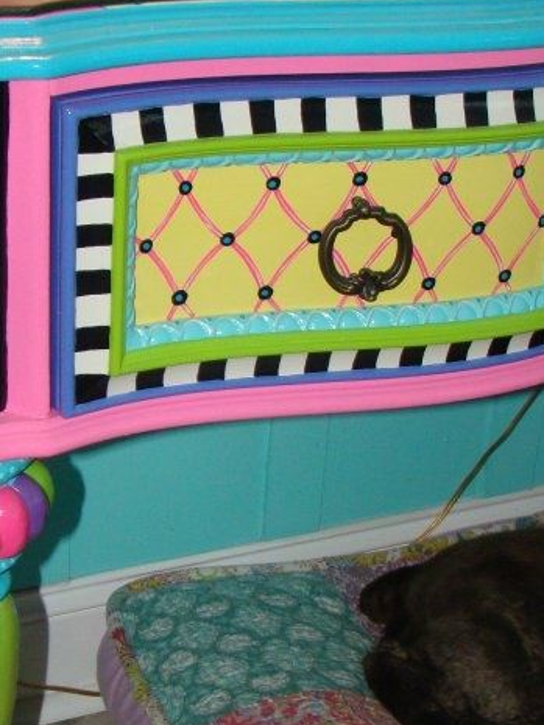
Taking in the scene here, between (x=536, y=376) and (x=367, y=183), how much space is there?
0.19 meters

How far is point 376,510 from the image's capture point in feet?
5.54

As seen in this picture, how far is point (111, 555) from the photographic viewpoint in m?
1.53

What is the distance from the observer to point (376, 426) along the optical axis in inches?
64.2

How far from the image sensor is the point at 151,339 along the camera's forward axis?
88 cm

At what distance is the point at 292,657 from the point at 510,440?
48 cm

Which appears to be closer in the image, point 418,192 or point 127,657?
point 418,192

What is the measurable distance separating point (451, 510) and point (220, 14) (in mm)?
990

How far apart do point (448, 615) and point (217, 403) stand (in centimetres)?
48

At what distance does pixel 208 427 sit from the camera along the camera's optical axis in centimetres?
151

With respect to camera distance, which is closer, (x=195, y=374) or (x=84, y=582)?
(x=195, y=374)

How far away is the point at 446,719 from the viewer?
1305 mm

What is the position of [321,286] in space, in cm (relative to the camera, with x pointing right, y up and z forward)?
(3, 5, 91)

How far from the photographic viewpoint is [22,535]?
35.3 inches

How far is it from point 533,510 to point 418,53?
3.24 feet

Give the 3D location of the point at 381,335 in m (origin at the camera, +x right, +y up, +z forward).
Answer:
(0.07, 0.02, 0.94)

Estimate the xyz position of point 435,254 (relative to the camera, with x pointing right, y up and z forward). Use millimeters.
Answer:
(98, 65, 934)

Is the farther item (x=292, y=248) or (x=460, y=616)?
(x=460, y=616)

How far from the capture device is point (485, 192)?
0.93 meters

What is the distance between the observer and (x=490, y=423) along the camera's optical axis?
1.71m

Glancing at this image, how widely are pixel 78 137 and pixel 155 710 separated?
0.67 metres
